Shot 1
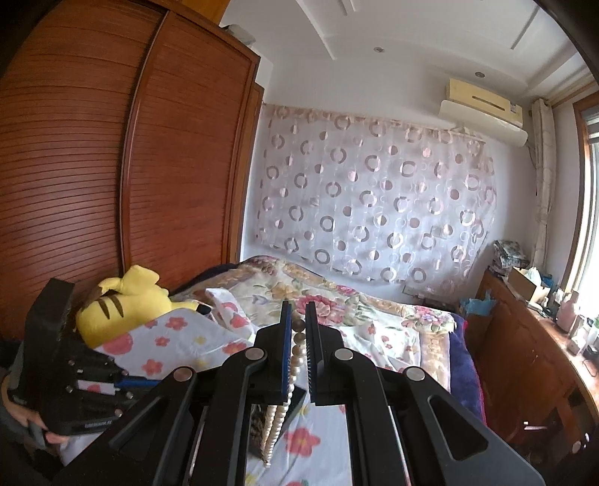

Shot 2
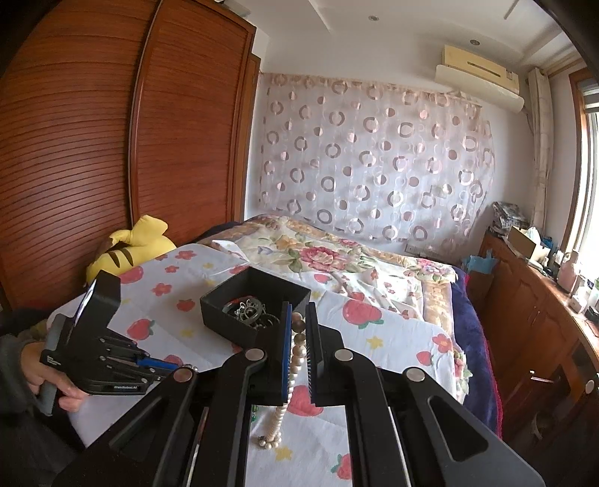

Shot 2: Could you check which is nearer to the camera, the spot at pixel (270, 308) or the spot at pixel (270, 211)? the spot at pixel (270, 308)
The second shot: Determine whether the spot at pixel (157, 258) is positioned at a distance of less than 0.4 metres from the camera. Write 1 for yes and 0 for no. 0
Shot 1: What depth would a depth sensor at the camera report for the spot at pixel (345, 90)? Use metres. 1.77 metres
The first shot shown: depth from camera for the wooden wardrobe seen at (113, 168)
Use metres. 0.63 metres
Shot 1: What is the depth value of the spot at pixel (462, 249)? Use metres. 1.67 metres
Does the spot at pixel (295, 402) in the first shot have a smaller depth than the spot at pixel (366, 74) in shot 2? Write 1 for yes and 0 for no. 1
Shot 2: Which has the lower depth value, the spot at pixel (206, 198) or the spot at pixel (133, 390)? the spot at pixel (133, 390)
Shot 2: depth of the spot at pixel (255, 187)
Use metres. 2.42 metres
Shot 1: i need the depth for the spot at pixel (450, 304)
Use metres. 1.74 metres
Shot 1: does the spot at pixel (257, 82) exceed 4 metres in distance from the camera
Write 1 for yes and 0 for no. 0
